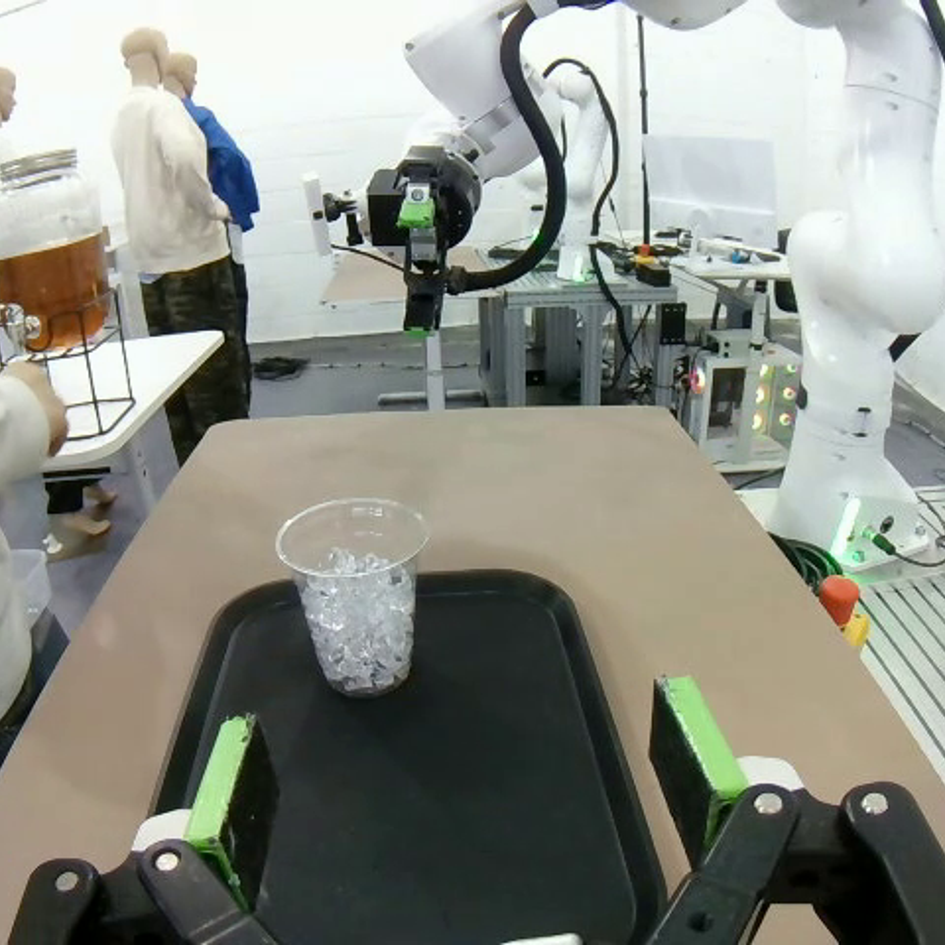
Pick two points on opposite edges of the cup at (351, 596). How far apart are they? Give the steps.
Actual size ~ 12.7 cm
Opposite edges: (351, 499), (351, 695)
Apparent size = 695 - 499 = 196 px
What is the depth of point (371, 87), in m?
3.279
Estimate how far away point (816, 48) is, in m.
3.201
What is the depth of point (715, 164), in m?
2.070
